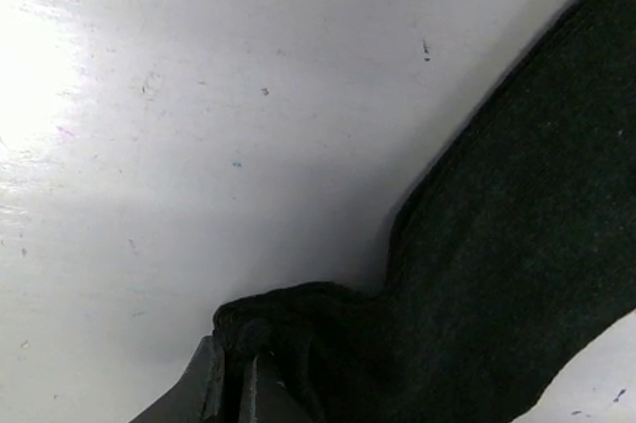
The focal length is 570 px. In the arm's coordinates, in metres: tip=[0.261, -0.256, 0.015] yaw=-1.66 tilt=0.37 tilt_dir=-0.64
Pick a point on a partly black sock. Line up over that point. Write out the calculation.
Partly black sock: pixel (582, 190)
Where the gripper would land: (238, 337)
Error right in the image: about 0.087 m
Error up in the image: about 0.039 m
Image right, in the arm's axes = (cos(yaw), sin(yaw)) = (cos(-1.66), sin(-1.66)) = (-0.089, -0.996)
Image up, in the arm's axes = (-sin(yaw), cos(yaw)) = (0.996, -0.089)
Move = error right * image right + error up * image up = 0.087 * (-0.089, -0.996) + 0.039 * (0.996, -0.089) = (0.031, -0.090) m
Target = tip + move = (0.261, -0.256) + (0.031, -0.090) = (0.292, -0.346) m
Distance to move = sqrt(0.031^2 + (-0.090)^2) = 0.095 m
Lined up to begin with (within 0.02 m)? 0.095 >= 0.02, so no
